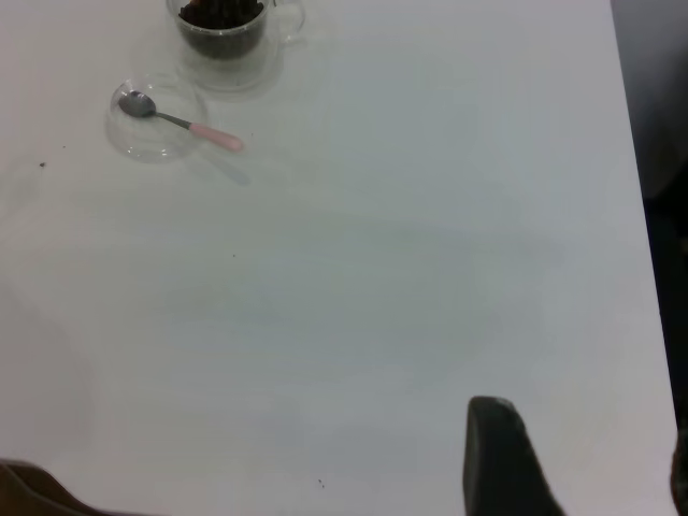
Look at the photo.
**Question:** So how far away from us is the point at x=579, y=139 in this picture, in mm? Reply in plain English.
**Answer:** The estimated depth of the point at x=579, y=139 from the camera is 594 mm.

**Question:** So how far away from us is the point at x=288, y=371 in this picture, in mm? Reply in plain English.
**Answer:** The estimated depth of the point at x=288, y=371 from the camera is 476 mm.

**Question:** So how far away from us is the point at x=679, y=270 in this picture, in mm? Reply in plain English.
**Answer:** The estimated depth of the point at x=679, y=270 from the camera is 755 mm.

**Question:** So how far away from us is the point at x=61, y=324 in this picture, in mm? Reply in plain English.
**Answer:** The estimated depth of the point at x=61, y=324 from the camera is 484 mm.

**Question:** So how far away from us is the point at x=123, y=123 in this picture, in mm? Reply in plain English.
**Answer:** The estimated depth of the point at x=123, y=123 from the camera is 573 mm.

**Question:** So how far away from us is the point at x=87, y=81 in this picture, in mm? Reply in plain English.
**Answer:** The estimated depth of the point at x=87, y=81 from the camera is 593 mm.

